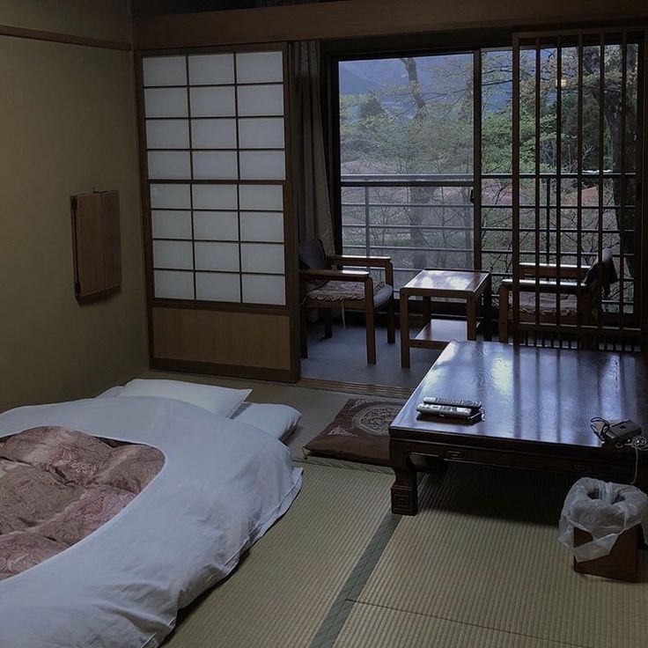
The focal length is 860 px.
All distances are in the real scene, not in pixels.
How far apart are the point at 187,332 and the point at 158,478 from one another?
8.12ft

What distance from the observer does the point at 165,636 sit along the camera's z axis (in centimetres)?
274

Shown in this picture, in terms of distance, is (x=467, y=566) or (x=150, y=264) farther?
(x=150, y=264)

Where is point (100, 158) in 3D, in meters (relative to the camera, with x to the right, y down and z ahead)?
(-1.33, -0.99, 5.12)

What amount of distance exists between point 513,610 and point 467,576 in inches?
9.8

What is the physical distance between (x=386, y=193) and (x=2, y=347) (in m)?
3.45

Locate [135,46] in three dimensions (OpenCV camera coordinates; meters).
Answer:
(-1.17, -1.73, 5.35)

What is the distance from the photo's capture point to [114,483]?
3215 millimetres

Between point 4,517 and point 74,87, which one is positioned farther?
point 74,87

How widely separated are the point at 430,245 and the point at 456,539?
12.6ft

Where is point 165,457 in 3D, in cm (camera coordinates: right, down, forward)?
(-62, 53, 339)

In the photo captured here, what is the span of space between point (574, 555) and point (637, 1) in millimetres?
2815

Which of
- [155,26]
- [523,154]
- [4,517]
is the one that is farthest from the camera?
[523,154]

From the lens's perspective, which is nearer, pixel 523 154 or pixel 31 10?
pixel 31 10

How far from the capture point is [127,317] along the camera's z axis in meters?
5.48

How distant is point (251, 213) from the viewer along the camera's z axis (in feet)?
17.6

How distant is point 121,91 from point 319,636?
3.74 m

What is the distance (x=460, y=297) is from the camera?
5.39m

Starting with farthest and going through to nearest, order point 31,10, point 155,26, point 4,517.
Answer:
1. point 155,26
2. point 31,10
3. point 4,517

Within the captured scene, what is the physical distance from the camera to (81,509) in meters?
3.02

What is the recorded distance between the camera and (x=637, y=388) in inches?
148

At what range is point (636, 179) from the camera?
607cm

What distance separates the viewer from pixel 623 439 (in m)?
3.15
